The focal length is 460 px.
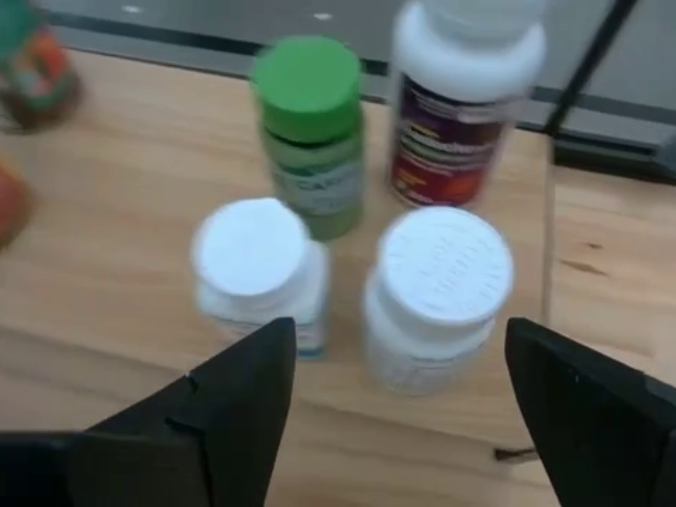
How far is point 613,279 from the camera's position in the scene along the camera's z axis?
0.285 meters

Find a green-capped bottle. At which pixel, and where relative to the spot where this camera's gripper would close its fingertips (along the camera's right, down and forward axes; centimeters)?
(310,127), offset (-2.7, -6.9, 7.3)

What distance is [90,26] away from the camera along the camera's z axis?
168.3 centimetres

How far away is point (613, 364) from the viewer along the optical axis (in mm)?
77

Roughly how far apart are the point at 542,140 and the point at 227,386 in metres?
0.278

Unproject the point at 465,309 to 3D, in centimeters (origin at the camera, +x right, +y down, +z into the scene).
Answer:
(3.8, 1.6, 13.3)

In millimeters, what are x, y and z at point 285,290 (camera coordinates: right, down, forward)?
(-18, 13, 158)

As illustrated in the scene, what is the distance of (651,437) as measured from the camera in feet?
0.192

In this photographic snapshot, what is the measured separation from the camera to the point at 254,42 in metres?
1.592

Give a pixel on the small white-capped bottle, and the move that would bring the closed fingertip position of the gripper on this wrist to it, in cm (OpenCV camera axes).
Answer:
(435, 295), offset (1.2, -0.7, 2.6)

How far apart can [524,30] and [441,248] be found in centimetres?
9.6

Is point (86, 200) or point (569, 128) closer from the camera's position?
point (86, 200)

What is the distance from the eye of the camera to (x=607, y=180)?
32.3 cm

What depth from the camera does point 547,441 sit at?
0.280 ft

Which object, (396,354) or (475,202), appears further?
(475,202)

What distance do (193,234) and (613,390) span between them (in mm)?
232

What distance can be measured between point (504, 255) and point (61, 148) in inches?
11.07

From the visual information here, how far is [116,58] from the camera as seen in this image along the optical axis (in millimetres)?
332

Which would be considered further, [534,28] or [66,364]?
[66,364]
